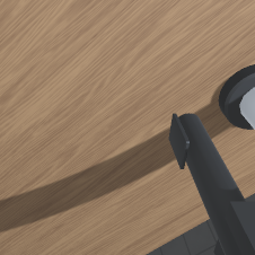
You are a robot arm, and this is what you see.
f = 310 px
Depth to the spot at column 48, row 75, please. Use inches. 14.6 in.
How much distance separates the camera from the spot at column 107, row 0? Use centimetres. 32.8 cm.
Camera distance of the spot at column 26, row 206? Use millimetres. 509 mm.
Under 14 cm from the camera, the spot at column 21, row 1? No.
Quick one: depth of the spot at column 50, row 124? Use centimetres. 41.8 cm.
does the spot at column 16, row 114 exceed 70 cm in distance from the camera No.
